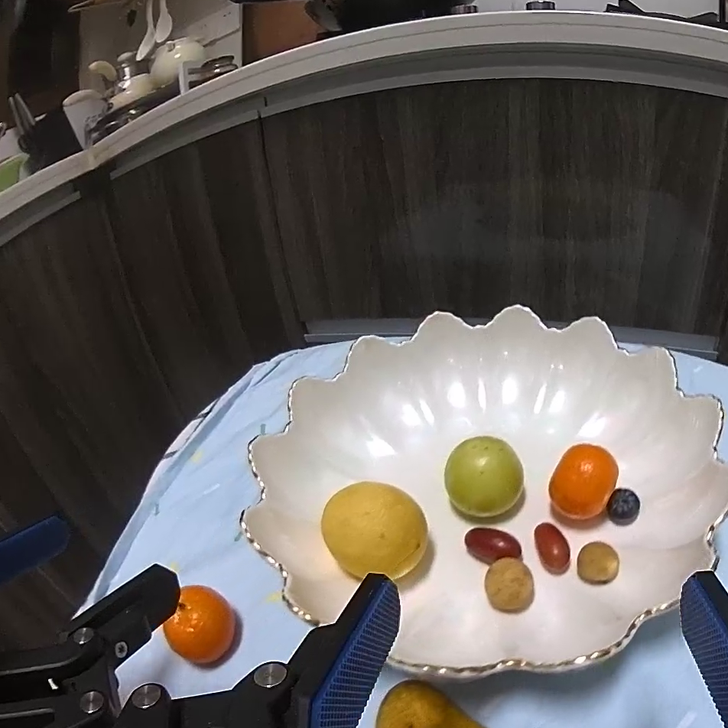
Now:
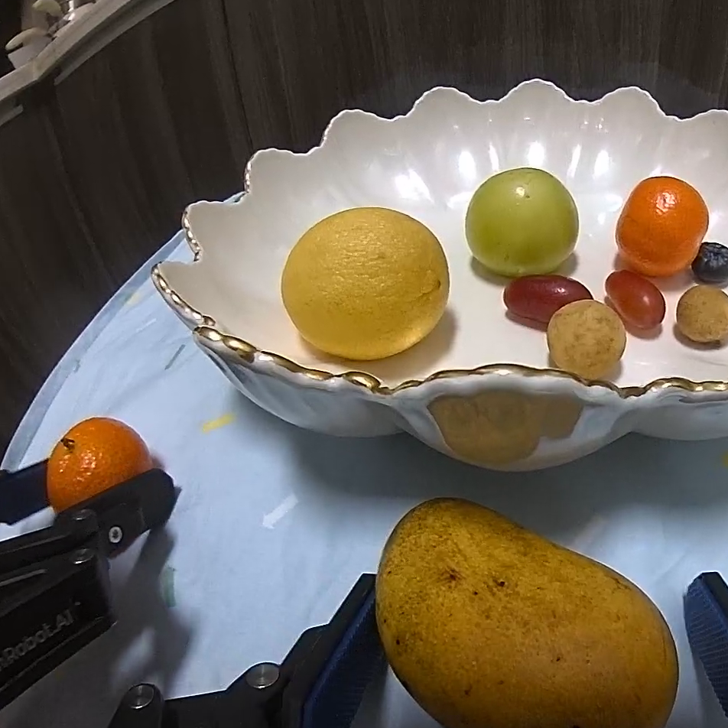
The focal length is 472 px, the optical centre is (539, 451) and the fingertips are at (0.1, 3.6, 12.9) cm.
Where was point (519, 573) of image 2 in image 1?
out of view
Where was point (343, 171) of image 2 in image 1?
[364, 398]
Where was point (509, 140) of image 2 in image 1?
[492, 373]
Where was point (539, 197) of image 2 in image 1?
[493, 468]
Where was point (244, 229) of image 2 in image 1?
[291, 455]
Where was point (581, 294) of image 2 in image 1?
[511, 549]
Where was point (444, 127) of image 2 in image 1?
[442, 356]
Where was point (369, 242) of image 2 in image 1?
[374, 525]
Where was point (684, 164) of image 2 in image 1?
[618, 411]
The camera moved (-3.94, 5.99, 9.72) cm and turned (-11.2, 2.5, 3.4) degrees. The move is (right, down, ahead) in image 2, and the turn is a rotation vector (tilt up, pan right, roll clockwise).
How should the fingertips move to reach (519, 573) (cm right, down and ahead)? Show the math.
Same point in image 1: out of view, so can't triangulate
Depth ≈ 9.0 cm
Right of the camera = (x − centre x) × depth / focal length = (519 − 539) × 9.0 / 472 = -0.4 cm
Down from the camera = (y − centre y) × depth / focal length = (573 − 451) × 9.0 / 472 = 2.3 cm
Offset = (right, down, depth) − fingertips = (-0.4, 2.3, 9.0) − (0.1, 3.6, 12.9) = (-0.5, -1.3, -3.9) cm
Would closing now pinch that exact spot? no
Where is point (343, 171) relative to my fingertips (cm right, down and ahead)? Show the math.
Same point in image 1: (364, 398)
Lens distortion: too large to triangulate
Depth ≈ 20.9 cm
Right of the camera ≈ -10.7 cm
Down from the camera ≈ -15.4 cm
Offset = (right, down, depth) − fingertips = (-10.7, -15.4, 20.9) − (0.1, 3.6, 12.9) = (-10.8, -19.0, 8.0) cm
Would closing now pinch that exact spot? no
